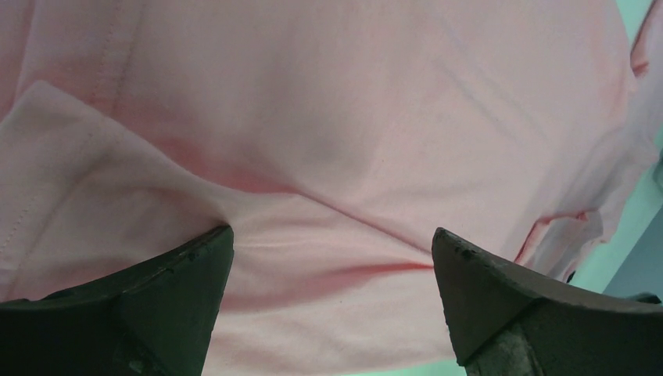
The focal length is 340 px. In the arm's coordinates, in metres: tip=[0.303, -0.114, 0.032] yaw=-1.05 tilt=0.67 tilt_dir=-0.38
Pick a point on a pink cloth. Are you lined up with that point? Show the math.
Pink cloth: pixel (342, 124)
Where the gripper would land if lowered vertically: (303, 210)
Offset right in the image ≈ 0.022 m
Offset up in the image ≈ 0.040 m
Image right, in the arm's axes = (cos(yaw), sin(yaw)) = (cos(-1.05), sin(-1.05)) = (0.498, -0.867)
Image up, in the arm's axes = (-sin(yaw), cos(yaw)) = (0.867, 0.498)
Move = offset right · image right + offset up · image up = 0.022 · (0.498, -0.867) + 0.040 · (0.867, 0.498) = (0.046, 0.001) m
Target = tip + move = (0.303, -0.114) + (0.046, 0.001) = (0.349, -0.113) m
Length of the move = √(0.046² + 0.001²) = 0.046 m
Lined up (within 0.02 m)? 0.046 ≥ 0.02, so no
